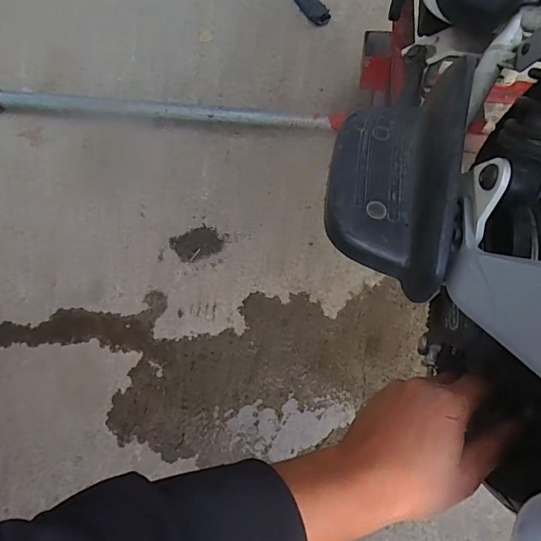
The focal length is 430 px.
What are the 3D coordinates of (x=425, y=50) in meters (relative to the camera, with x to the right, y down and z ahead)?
(0.189, -0.269, 0.509)

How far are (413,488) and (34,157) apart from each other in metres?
0.836

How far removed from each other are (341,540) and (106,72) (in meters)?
0.941

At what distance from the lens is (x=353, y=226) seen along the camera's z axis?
0.333 m

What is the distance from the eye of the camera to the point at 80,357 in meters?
0.677

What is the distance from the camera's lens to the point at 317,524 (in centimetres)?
25.4

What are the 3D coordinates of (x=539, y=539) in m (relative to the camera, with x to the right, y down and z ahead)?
(0.147, 0.146, 0.243)

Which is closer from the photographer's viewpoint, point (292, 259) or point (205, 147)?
point (292, 259)

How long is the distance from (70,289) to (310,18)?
2.408 feet

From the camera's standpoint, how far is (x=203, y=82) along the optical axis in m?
0.870

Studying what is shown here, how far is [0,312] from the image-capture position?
71.4 centimetres

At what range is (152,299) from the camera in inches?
27.91

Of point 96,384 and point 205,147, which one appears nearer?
point 96,384

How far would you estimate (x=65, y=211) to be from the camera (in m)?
0.777

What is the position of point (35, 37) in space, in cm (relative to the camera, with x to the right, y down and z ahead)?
(-52.1, -51.9, 94.8)

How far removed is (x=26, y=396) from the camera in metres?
0.651

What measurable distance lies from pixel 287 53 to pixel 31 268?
0.649 metres

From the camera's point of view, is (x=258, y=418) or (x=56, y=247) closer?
(x=258, y=418)

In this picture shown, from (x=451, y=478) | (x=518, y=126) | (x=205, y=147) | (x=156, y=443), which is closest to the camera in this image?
(x=518, y=126)

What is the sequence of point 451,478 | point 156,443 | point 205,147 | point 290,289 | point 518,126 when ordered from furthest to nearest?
point 205,147 > point 290,289 > point 156,443 > point 451,478 > point 518,126

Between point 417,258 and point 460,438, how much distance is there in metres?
0.123

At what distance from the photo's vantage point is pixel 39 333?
0.700 m

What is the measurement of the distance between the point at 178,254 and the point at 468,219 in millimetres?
528
